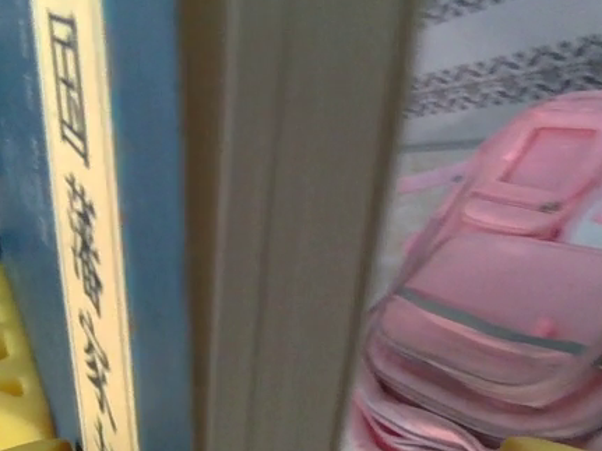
Roughly how far is pixel x=591, y=182 from pixel x=460, y=212 in the actual scene? Tell me briefly. Answer: ~125 millimetres
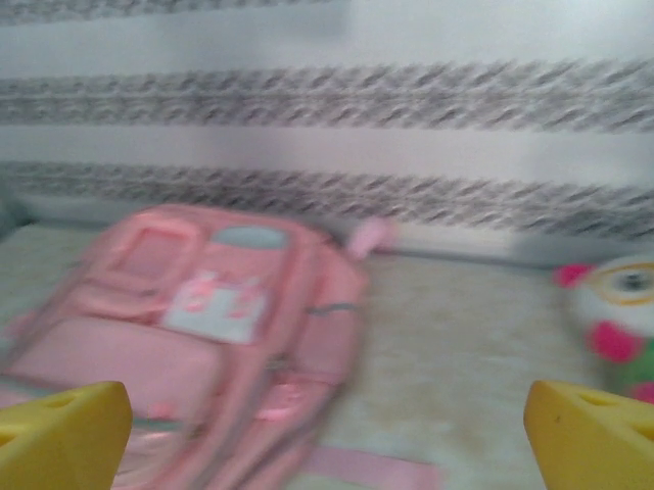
Roughly how far is pixel x=594, y=303 from pixel x=465, y=22 in the actual scene? Tell me briefly. Answer: ~298 millimetres
